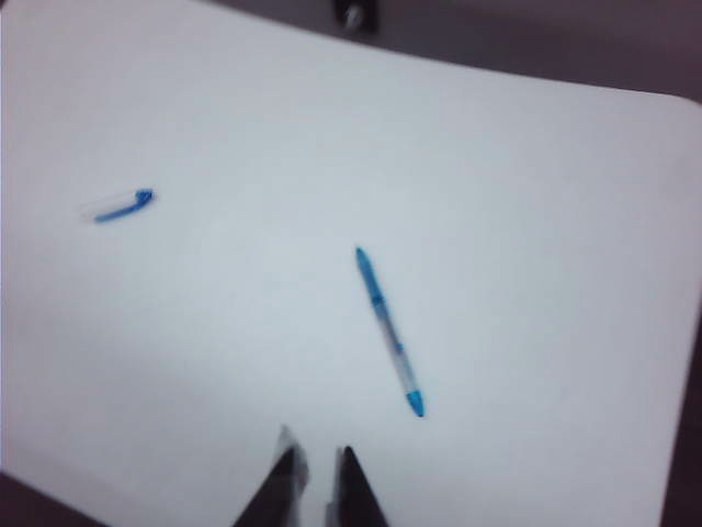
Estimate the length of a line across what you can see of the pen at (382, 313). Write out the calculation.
Actual size ≈ 13.7 cm
Endpoints: (358, 247), (422, 417)
Size in the image = √((422 − 358)² + (417 − 247)²) = 182 px
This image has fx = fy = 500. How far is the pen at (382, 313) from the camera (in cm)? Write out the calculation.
Depth = focal length × actual size / size in the image = 500 × 13.7 / 182 = 37.6 cm
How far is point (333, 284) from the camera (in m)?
0.390
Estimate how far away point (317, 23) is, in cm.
94.5
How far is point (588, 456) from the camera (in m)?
0.331
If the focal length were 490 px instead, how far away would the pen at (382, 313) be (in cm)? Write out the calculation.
Depth = focal length × actual size / size in the image = 490 × 13.7 / 182 = 36.9 cm
